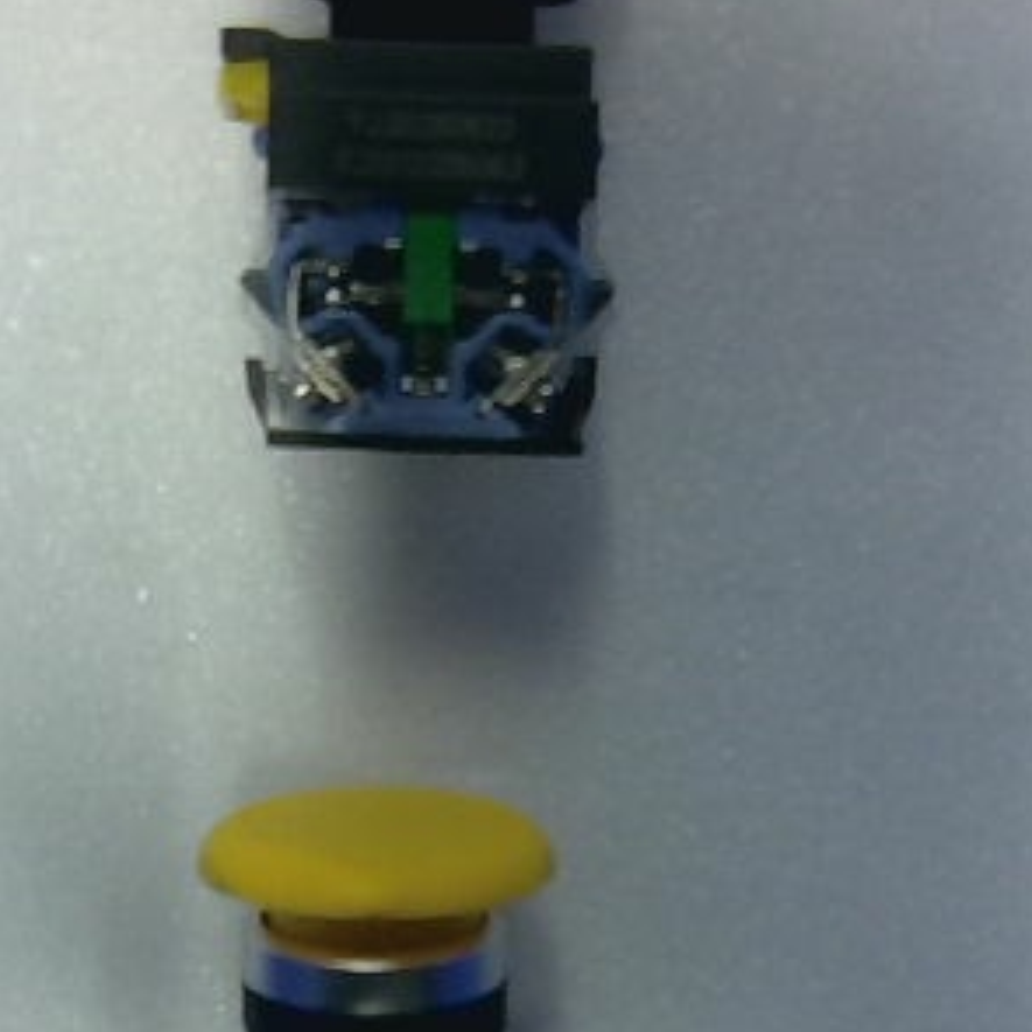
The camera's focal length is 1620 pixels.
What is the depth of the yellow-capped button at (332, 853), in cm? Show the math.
Actual size ≈ 4.1 cm
Opposite edges: (201, 853), (550, 853)
Size in the image = 550 - 201 = 349 px
Distance = focal length × actual size / size in the image = 1620 × 4.1 / 349 = 19.0 cm
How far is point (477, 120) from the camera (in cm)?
16.4
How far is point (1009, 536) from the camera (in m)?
0.206
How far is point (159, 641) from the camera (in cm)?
20.6
